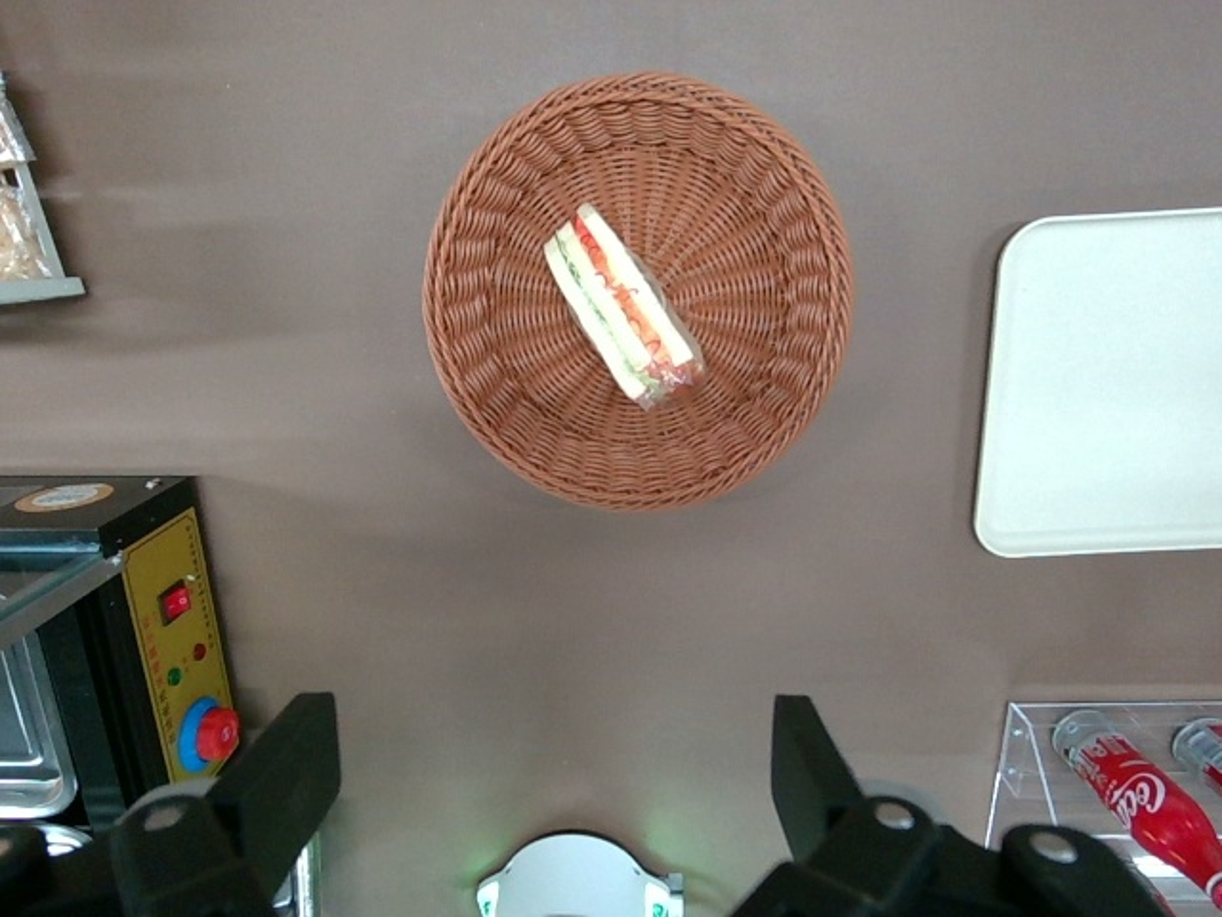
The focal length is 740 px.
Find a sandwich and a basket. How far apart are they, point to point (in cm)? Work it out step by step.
Sandwich: pixel (625, 312), depth ~ 46.0 cm
Basket: pixel (518, 402), depth ~ 56.4 cm
Offset in the image plane ~ 9.3 cm
Depth offset = 56.4 - 46.0 = 10.4 cm
Distance = sqrt(offset in the image plane**2 + depth offset**2) = sqrt(9.3**2 + 10.4**2) = 14.0 cm
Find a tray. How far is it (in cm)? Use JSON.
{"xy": [1108, 383], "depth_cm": 56.8}
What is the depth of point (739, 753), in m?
0.681
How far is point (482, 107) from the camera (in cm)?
52.1
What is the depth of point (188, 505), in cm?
59.3
